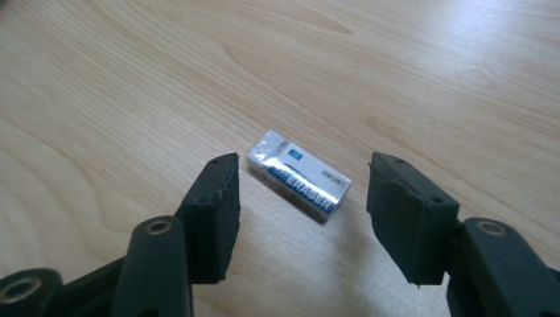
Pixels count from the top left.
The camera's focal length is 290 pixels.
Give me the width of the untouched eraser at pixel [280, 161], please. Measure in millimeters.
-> 17 mm
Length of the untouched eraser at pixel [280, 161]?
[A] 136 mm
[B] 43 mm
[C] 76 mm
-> [B] 43 mm
